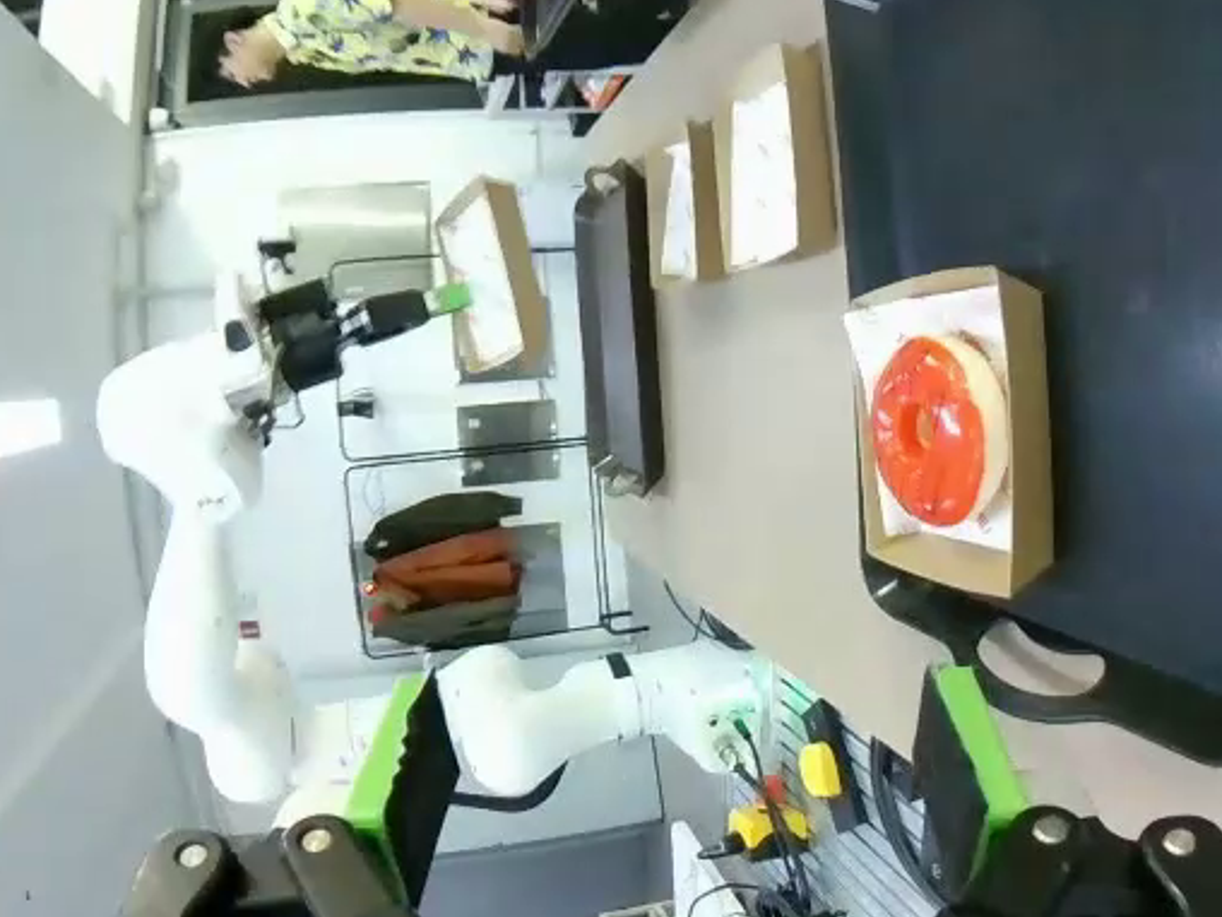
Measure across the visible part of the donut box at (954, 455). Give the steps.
True span ≈ 14.9 cm
Edges: (939, 272), (966, 589)
Apparent span = √((966 − 939)² + (589 − 272)²) = 318 px
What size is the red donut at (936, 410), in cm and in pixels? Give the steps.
True span ≈ 9.1 cm
Edges: (939, 338), (939, 525)
Apparent span = 525 − 338 = 187 px
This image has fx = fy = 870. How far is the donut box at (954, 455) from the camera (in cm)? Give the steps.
Depth = focal length × true span ÷ apparent span = 870 × 14.9 ÷ 318 = 40.8 cm
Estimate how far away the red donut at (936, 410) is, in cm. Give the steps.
Depth = focal length × true span ÷ apparent span = 870 × 9.1 ÷ 187 = 42.3 cm
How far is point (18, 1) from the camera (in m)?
3.001
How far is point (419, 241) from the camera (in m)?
4.240
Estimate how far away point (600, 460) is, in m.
1.226
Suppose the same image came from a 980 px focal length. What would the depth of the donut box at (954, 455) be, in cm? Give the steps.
Depth = focal length × true span ÷ apparent span = 980 × 14.9 ÷ 318 = 45.9 cm
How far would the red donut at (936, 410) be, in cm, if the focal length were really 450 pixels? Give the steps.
Depth = focal length × true span ÷ apparent span = 450 × 9.1 ÷ 187 = 21.9 cm
